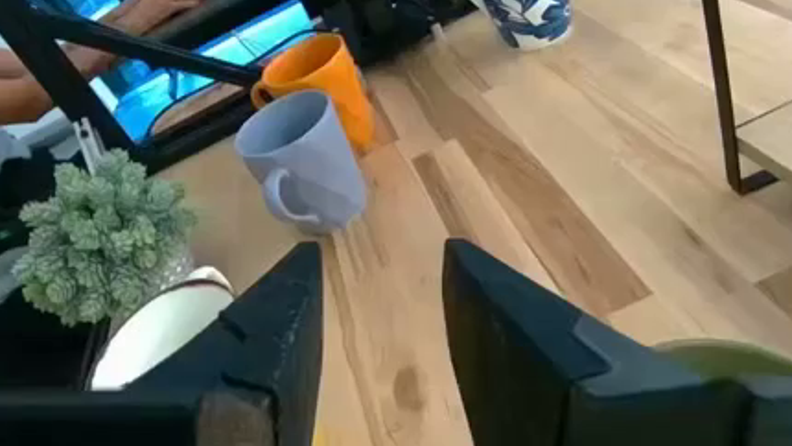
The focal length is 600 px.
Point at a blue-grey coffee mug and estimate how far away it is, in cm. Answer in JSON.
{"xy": [293, 150], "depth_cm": 45.5}
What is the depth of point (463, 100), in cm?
57.7
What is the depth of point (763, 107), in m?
0.404
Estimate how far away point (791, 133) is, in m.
0.324
